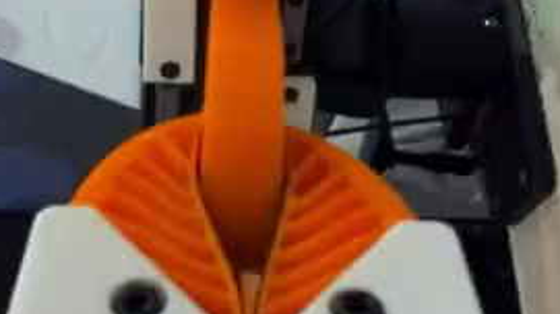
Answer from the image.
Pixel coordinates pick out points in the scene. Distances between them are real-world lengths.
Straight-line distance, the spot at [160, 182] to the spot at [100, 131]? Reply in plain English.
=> The spot at [160, 182] and the spot at [100, 131] sit about 235.4 cm from each other.
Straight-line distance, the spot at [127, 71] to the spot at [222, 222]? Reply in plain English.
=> The spot at [127, 71] and the spot at [222, 222] sit about 17.1 cm from each other.
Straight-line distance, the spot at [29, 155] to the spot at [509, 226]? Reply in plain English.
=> The spot at [29, 155] and the spot at [509, 226] sit about 215.3 cm from each other.
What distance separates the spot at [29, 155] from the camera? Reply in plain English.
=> The spot at [29, 155] sits 237.5 cm from the camera.
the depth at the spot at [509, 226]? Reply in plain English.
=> From the viewpoint of this photo, the spot at [509, 226] is 43.2 cm away.
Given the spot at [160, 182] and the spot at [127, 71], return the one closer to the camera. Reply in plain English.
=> Looking at the spot at [160, 182] and the spot at [127, 71], what sits nearer the lens is the spot at [160, 182].
